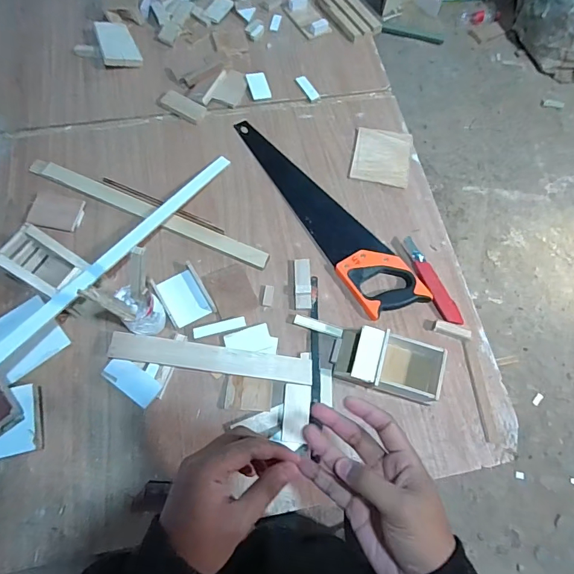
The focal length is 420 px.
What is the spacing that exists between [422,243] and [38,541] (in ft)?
2.611

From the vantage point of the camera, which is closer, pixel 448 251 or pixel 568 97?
pixel 448 251

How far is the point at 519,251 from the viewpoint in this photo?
1684 millimetres

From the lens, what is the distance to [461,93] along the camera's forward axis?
2.056 metres

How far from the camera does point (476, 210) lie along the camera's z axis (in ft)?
5.763

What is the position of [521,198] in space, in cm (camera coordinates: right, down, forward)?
(101.7, -38.3, 180.6)

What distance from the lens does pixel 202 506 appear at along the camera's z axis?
1.013 feet

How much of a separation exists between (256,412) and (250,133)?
57.9 centimetres

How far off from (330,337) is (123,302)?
1.102 feet

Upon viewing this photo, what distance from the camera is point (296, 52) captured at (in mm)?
992

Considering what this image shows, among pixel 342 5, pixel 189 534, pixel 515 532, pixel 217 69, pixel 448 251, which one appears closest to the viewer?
pixel 189 534

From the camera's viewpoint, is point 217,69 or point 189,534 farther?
point 217,69

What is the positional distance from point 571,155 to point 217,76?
177.3 cm

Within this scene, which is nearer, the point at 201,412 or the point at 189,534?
the point at 189,534

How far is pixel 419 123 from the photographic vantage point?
1.953 m

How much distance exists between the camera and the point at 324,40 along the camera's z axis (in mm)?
1009

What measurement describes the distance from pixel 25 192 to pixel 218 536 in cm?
77.4

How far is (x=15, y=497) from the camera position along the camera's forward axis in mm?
615

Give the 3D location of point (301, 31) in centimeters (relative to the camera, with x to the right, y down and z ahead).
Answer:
(3.6, -62.6, 101.7)

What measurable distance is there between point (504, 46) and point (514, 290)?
1453 millimetres

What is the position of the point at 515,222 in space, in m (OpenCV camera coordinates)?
(0.963, -0.270, 1.751)

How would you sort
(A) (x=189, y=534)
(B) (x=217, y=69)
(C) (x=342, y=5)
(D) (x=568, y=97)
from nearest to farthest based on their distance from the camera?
(A) (x=189, y=534), (B) (x=217, y=69), (C) (x=342, y=5), (D) (x=568, y=97)

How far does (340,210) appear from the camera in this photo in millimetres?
816
